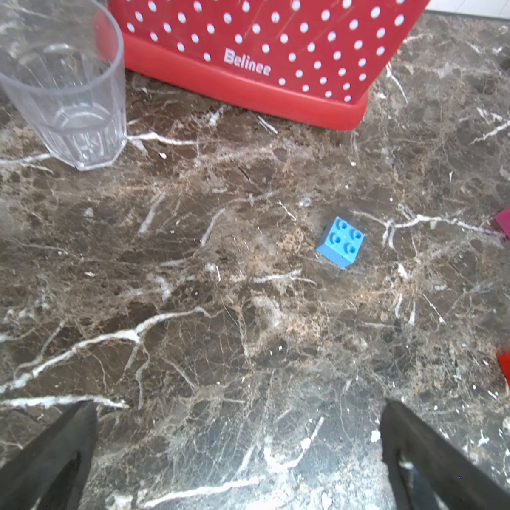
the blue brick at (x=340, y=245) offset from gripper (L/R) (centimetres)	9.4 right
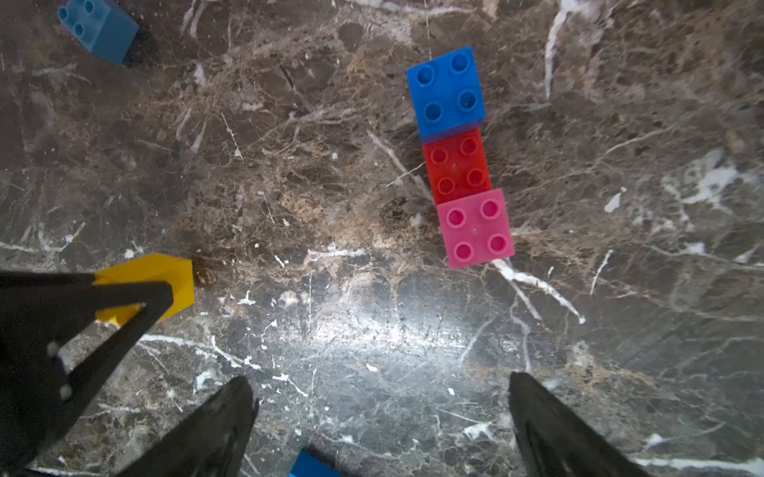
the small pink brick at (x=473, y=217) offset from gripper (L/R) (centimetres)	4.5 right
